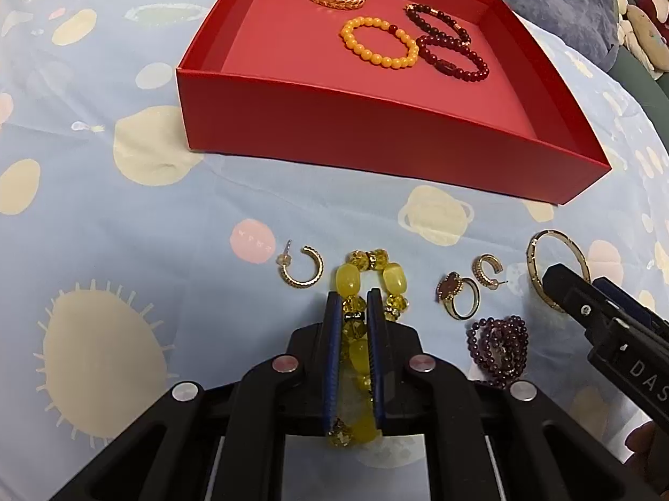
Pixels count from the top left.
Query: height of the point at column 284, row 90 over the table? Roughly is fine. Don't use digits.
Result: forty-six millimetres
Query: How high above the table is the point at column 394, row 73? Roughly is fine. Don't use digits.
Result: zero millimetres
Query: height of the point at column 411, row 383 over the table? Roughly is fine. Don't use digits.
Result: fifty-one millimetres
